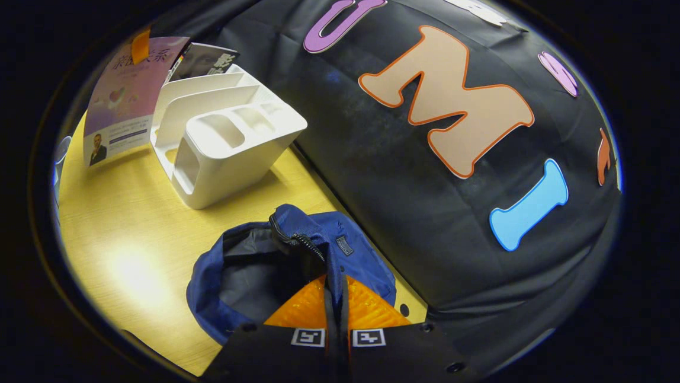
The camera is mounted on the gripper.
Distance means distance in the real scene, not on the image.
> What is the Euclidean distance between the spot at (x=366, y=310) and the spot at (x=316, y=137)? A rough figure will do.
50 centimeters
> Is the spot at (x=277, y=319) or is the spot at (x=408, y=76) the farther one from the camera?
the spot at (x=408, y=76)
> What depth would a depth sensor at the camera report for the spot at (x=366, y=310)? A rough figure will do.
8 centimeters
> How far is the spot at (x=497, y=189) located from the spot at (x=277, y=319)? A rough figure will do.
45 centimeters
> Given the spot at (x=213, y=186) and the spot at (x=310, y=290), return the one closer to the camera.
the spot at (x=310, y=290)
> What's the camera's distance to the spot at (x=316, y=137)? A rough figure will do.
51 centimeters
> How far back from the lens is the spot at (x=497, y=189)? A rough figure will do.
31 centimeters
